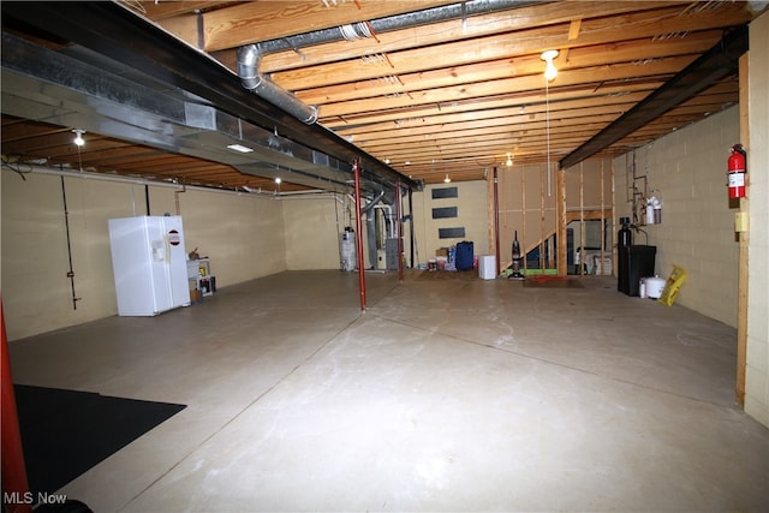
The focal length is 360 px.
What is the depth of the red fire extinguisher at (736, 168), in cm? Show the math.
Opposite edges: (736, 144), (736, 200)
Actual size ≈ 35.8 cm
Size in the image = 200 − 144 = 56 px
Distance from the camera = focal length × actual size ÷ size in the image = 360 × 35.8 ÷ 56 = 230.1 cm
